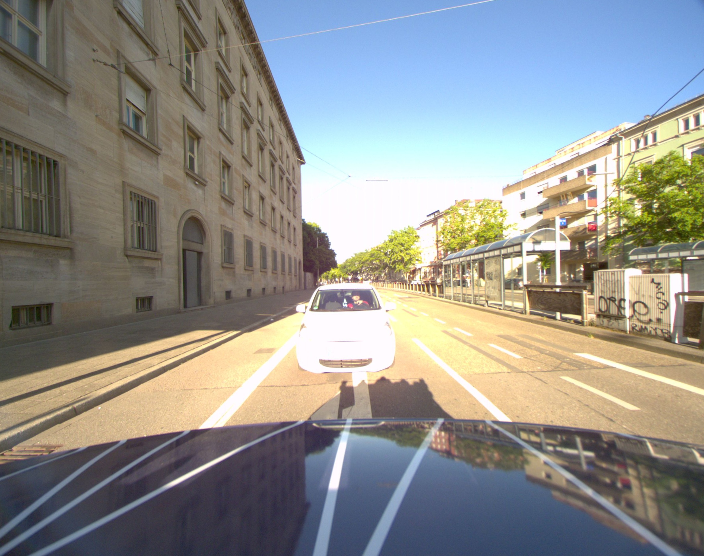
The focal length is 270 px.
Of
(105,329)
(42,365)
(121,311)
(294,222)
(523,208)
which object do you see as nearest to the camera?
(42,365)

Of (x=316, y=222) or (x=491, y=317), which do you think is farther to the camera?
(x=316, y=222)

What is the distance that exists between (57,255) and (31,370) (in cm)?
345

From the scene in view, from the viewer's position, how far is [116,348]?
6404 mm

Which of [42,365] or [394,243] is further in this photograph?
[394,243]

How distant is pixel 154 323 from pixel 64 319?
2839 millimetres

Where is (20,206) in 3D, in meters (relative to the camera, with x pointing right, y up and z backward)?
(-7.86, 1.68, -6.36)

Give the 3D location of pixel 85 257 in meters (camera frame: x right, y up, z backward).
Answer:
(-7.50, 0.57, -7.53)

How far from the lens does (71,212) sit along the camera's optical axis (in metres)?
7.24

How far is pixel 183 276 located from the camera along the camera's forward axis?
40.8 ft

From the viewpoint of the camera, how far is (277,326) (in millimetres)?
10232

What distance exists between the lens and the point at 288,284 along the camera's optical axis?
3179 cm

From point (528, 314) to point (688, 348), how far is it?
16.9ft

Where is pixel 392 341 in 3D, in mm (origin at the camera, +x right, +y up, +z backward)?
(652, -1051, -4411)

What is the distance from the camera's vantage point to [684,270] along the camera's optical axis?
14.5m

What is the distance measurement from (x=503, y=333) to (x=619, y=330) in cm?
239

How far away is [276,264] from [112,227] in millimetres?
18034

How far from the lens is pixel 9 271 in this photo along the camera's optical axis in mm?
5848

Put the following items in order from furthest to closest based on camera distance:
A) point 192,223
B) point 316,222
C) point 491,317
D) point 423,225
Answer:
point 423,225, point 316,222, point 192,223, point 491,317

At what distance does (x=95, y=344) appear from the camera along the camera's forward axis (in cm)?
664

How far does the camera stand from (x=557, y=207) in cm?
3346

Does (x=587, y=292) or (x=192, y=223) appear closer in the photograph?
(x=587, y=292)

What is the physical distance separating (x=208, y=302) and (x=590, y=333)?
15319mm
